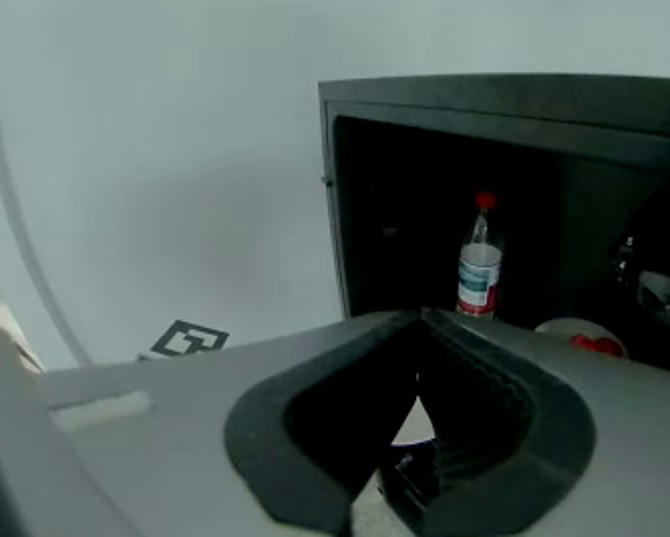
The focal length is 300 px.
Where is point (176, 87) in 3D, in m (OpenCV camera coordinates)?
(-0.291, -0.281, 0.457)

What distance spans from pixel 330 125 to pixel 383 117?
10.1cm

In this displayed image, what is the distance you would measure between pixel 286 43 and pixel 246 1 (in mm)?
106

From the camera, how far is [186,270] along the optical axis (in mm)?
630

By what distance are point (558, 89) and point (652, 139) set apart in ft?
0.14

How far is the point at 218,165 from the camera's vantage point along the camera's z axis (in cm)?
54.9

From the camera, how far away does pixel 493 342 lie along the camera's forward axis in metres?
0.09

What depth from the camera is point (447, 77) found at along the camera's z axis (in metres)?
0.13

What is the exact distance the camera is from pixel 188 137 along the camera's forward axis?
0.51 meters

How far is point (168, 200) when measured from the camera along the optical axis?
21.69 inches

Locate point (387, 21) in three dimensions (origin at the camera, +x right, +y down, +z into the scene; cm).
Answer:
(8.2, -51.0, 49.2)

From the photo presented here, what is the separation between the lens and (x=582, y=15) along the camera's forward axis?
24.9cm

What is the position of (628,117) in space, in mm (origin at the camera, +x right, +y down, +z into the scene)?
(100, -46, 63)

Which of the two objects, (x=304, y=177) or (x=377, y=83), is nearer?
(x=377, y=83)

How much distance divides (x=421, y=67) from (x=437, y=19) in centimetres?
12.6

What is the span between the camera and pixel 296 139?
1.877ft

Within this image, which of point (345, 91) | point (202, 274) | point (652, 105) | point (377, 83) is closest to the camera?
point (652, 105)

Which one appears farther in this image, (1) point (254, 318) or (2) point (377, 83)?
(1) point (254, 318)

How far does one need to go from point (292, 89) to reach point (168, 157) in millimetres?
258

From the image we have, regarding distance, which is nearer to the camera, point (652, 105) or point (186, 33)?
point (652, 105)

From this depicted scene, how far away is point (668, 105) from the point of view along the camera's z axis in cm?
4.9

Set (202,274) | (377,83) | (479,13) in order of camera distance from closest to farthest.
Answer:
(377,83), (479,13), (202,274)

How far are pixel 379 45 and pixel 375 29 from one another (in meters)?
0.04
